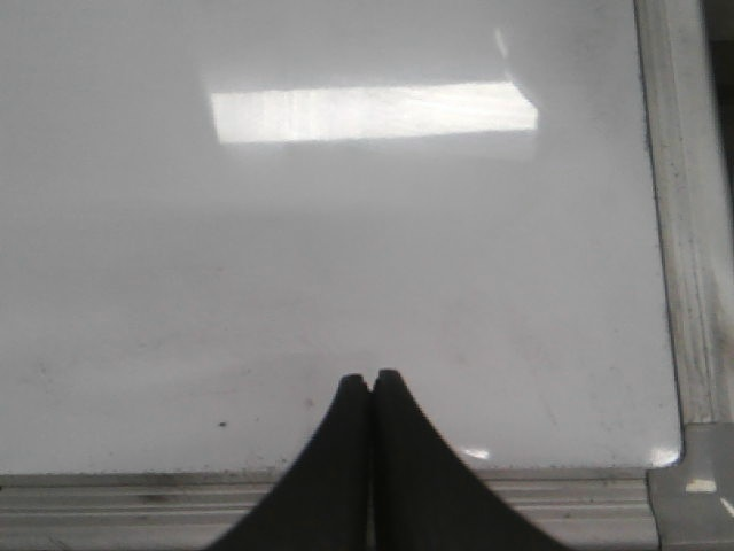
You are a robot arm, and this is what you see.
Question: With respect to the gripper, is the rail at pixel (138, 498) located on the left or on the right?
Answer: left

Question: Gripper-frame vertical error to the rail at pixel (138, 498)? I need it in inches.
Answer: 2 down

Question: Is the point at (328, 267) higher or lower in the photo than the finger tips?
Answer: Higher

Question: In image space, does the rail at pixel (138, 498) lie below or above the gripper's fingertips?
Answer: Below

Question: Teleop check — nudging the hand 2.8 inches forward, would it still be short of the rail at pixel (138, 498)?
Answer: No

